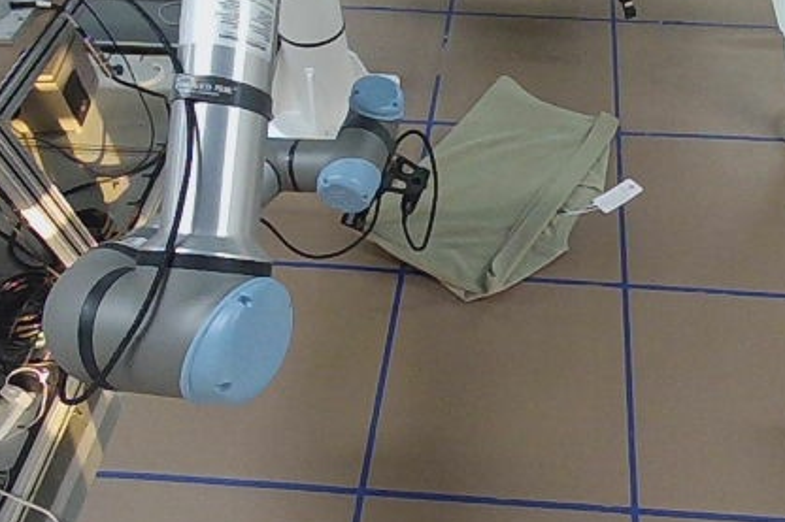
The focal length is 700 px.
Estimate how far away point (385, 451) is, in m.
1.056
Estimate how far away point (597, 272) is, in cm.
125.3
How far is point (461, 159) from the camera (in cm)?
139.8
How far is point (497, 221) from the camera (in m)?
1.302
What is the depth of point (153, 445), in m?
1.059
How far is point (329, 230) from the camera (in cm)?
130.2
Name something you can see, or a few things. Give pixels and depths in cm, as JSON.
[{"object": "white power strip", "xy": [6, 406], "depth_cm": 184.8}]
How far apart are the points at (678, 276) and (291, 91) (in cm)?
84.6
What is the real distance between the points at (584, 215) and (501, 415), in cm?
44.4
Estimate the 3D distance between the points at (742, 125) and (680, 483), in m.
0.820
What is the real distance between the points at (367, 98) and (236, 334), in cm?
48.2
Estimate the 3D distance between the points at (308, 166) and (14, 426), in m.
1.468
